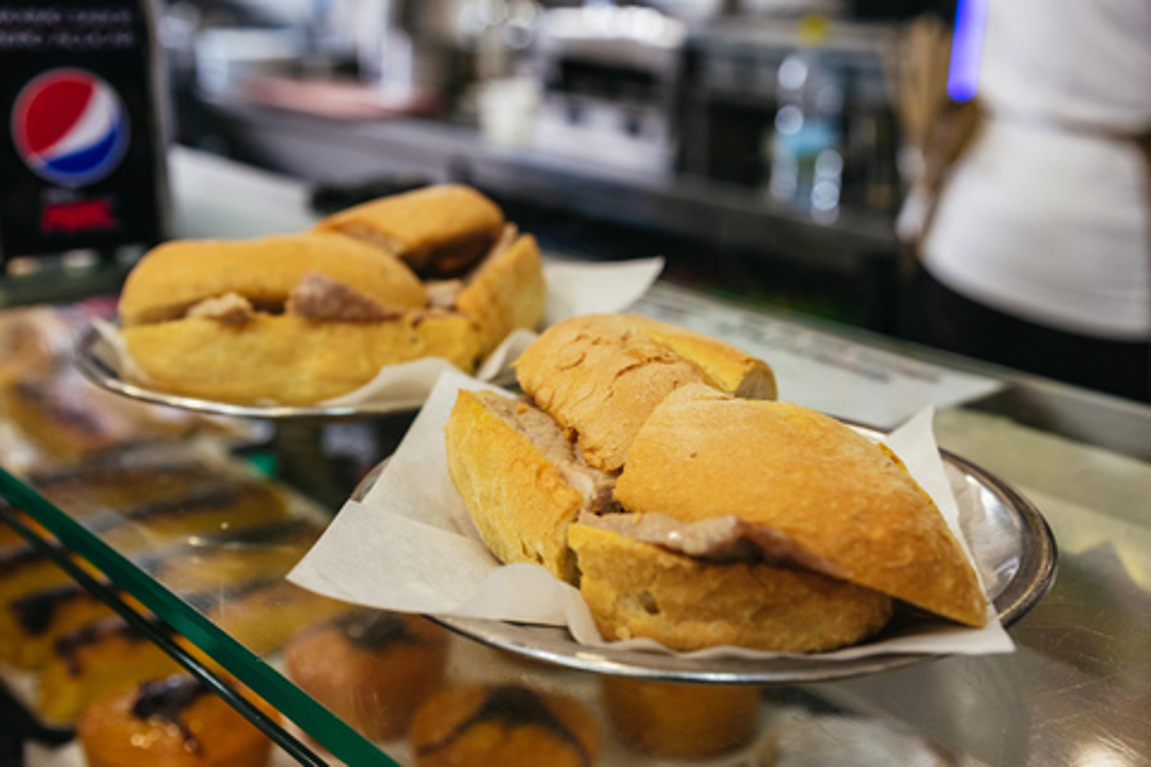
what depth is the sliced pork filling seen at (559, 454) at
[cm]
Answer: 65 centimetres.
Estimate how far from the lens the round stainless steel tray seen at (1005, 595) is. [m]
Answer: 0.59 metres.
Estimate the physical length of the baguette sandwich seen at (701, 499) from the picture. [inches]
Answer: 7 inches.
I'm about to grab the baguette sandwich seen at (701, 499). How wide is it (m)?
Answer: 0.10 metres.
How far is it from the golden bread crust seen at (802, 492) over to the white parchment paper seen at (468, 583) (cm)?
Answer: 13 centimetres.
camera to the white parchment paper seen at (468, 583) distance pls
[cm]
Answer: 62 centimetres.
